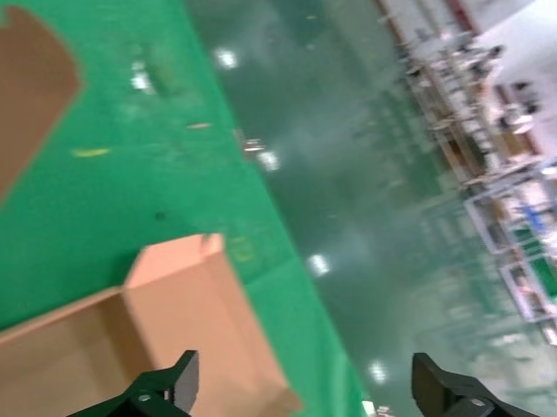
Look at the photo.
Can you see whether the spot at column 426, row 90 or the spot at column 134, row 217 is farther from the camera? It would be the spot at column 426, row 90.
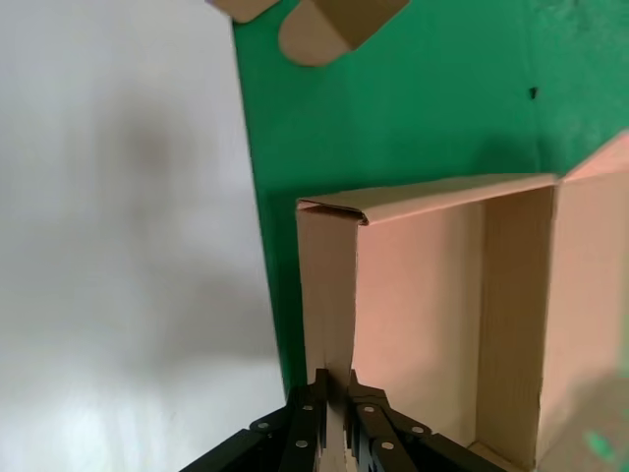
Can you see whether the spot at column 281, row 242 or the spot at column 398, row 137 is farther from the camera? It would be the spot at column 398, row 137.
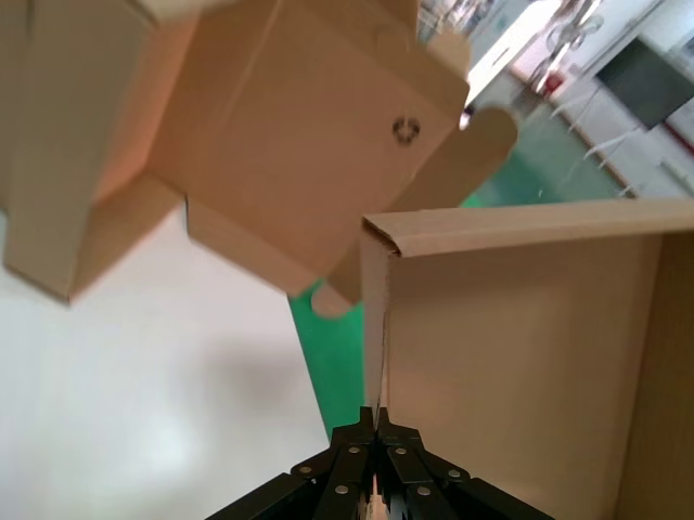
Can you see whether the spot at column 182, row 89 or the spot at column 85, row 176 is farther from the camera? It would be the spot at column 182, row 89.
